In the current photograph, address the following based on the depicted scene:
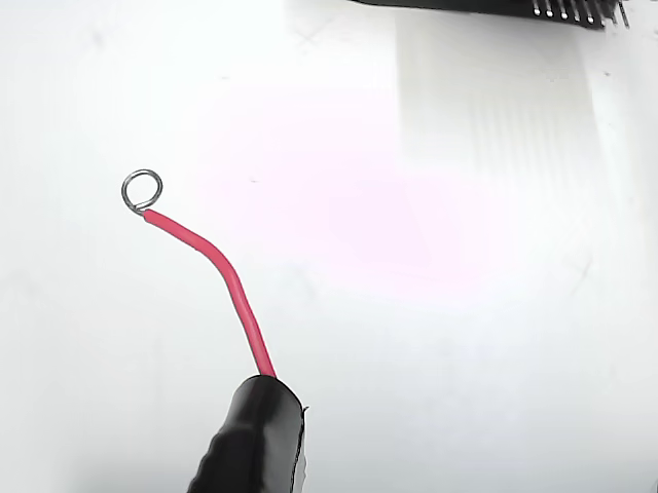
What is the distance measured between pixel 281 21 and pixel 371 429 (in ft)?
0.648

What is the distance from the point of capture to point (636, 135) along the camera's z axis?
30.0 cm

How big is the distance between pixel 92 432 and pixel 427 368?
0.414ft

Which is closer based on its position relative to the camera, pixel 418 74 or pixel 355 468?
pixel 355 468

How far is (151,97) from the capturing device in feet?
1.004

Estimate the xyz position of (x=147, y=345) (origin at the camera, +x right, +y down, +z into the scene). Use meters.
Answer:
(-0.075, 0.036, 0.254)

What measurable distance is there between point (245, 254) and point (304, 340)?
0.042 metres

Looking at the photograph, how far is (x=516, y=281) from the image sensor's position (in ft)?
0.875

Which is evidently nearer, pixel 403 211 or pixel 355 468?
pixel 355 468

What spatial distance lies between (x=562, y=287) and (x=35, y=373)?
20.9cm

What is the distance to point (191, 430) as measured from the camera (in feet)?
0.786

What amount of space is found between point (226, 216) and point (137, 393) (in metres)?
0.080

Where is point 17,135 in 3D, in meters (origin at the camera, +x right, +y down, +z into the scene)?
(-0.157, -0.054, 0.297)

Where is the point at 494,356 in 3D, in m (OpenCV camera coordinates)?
(0.053, 0.039, 0.253)

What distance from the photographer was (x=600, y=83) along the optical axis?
313 millimetres

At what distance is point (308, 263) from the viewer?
0.884 feet

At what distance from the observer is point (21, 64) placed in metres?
0.317

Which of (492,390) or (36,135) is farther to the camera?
(36,135)

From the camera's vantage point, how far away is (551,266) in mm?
270

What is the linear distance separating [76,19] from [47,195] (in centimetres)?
11.0

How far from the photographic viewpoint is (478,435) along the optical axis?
23.9 centimetres
